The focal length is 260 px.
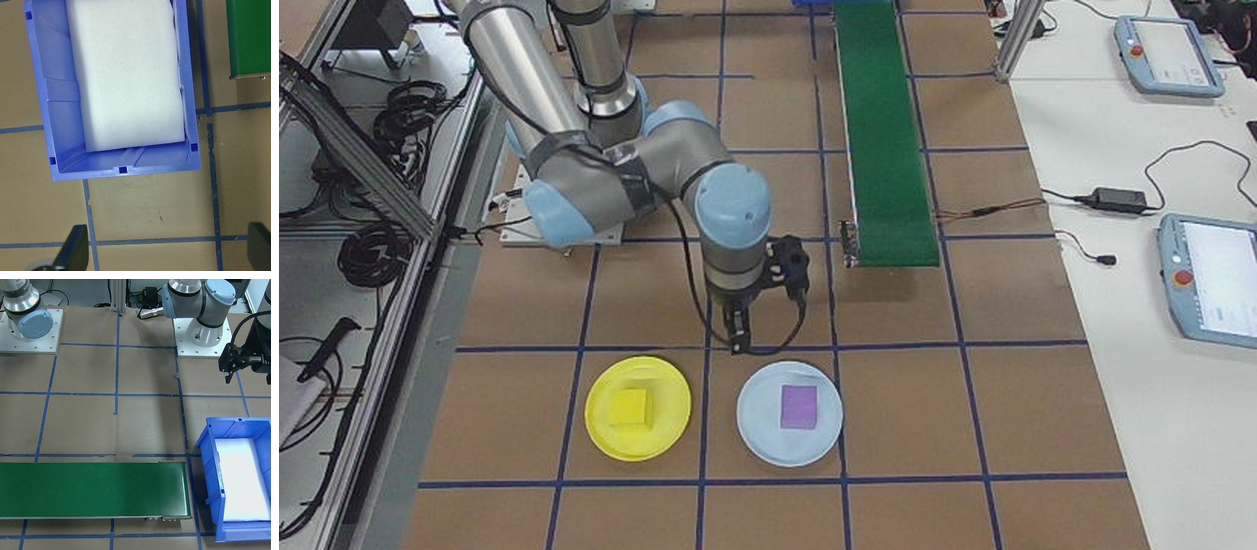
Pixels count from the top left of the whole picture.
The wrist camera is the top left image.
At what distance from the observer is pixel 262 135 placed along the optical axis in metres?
0.439

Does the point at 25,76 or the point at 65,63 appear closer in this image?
the point at 65,63

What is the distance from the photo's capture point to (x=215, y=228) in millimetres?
478

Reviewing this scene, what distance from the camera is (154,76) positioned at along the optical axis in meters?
0.425

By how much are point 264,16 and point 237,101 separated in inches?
5.41

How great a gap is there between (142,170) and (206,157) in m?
0.170

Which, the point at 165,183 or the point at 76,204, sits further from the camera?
the point at 76,204

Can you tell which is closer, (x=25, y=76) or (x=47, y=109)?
(x=47, y=109)

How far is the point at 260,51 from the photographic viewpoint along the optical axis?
0.357 meters

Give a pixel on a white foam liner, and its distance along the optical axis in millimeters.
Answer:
[127,74], 433 millimeters

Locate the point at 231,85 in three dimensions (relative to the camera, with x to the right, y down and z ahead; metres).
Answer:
(0.163, -0.085, 0.436)

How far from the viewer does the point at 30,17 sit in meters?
0.336

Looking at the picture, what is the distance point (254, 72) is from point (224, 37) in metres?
0.100

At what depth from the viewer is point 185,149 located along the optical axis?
0.398 metres

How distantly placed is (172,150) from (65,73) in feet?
0.673

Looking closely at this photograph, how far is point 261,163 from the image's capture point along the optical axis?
44.7 centimetres

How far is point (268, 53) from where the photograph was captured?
0.355 m

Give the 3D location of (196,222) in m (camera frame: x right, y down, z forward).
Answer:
(0.113, 0.162, 0.482)
